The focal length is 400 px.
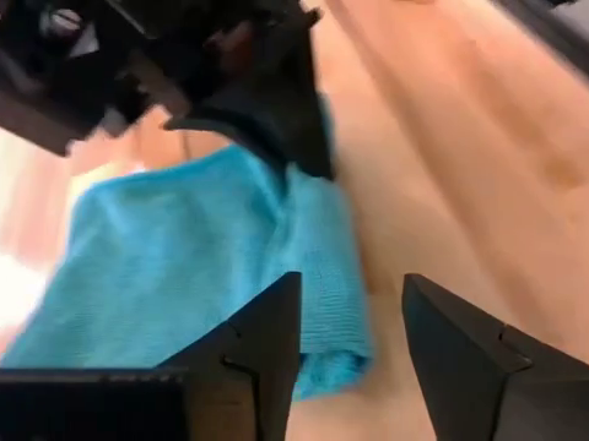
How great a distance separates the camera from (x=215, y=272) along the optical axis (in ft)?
0.64

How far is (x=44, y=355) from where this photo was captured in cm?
19.7

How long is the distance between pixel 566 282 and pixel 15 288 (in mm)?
299

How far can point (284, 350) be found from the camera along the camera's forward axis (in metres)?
0.07

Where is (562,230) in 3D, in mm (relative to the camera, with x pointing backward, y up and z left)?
(-163, -5, -116)

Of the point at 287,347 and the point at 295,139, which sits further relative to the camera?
the point at 295,139

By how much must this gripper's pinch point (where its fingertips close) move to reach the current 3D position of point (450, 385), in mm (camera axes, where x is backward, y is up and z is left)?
(35, -11, -12)

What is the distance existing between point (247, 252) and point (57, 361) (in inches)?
4.10

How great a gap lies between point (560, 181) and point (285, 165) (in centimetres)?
12.9

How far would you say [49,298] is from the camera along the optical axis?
0.21 meters

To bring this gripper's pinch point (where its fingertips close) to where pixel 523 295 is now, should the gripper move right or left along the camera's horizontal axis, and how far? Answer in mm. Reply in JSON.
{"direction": "right", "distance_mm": 75}

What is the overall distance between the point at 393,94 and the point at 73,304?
21.2cm

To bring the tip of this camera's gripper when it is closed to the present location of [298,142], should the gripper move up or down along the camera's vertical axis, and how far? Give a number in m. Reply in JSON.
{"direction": "up", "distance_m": 0.056}

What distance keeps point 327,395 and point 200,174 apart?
0.14 meters

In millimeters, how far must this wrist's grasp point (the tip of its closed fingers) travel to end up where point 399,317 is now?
67

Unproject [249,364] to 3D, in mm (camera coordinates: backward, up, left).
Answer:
(-60, -22, 7)

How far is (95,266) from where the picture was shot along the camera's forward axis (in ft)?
0.70

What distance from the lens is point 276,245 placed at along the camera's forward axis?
0.19 metres

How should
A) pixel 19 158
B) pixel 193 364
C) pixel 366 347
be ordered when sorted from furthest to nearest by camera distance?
1. pixel 19 158
2. pixel 366 347
3. pixel 193 364

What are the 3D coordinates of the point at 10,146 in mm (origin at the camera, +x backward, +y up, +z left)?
(-357, 64, 242)

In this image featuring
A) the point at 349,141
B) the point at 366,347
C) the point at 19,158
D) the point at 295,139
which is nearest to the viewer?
the point at 366,347

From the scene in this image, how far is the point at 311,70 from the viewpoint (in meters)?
0.17

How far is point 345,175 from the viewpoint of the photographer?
219 mm

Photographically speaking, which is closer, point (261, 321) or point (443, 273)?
point (261, 321)

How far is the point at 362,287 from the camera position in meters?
0.18

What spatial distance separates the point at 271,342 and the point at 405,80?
0.720ft

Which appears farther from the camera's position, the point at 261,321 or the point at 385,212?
the point at 385,212
